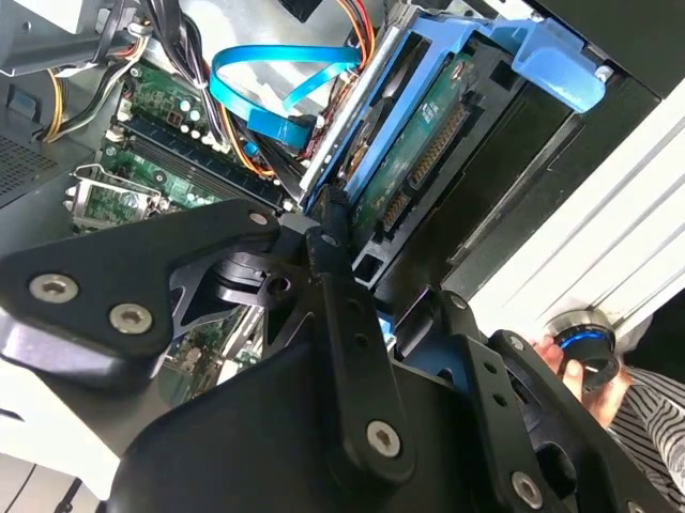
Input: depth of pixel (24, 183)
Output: 0.294 m
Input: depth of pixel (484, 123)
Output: 0.118 m
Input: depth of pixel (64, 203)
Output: 0.345 m
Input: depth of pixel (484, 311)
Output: 0.445 m
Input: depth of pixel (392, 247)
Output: 0.136 m
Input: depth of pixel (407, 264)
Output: 0.137 m
